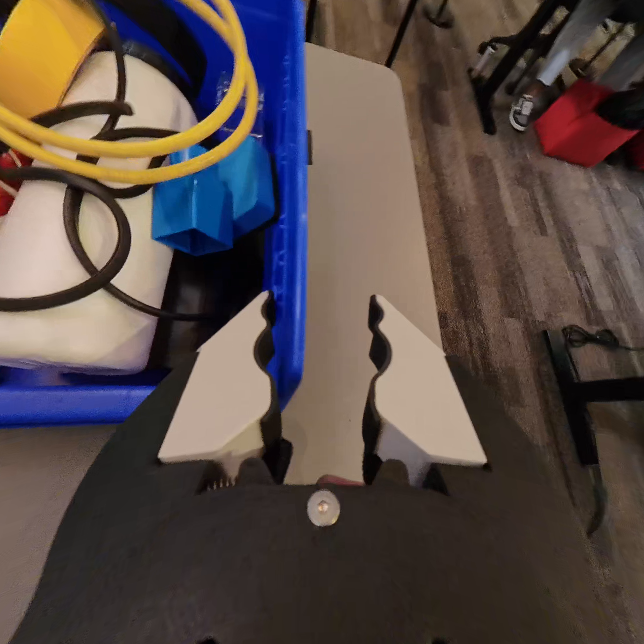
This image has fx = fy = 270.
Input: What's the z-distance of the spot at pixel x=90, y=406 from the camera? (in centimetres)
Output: 11.7
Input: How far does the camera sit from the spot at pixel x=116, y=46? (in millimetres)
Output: 146
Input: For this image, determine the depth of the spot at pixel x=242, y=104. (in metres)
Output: 0.228
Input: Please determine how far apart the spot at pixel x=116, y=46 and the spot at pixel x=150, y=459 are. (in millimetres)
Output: 212
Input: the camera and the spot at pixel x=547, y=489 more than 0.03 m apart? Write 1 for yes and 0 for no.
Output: 1
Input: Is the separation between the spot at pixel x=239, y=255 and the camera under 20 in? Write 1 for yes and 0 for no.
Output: 1
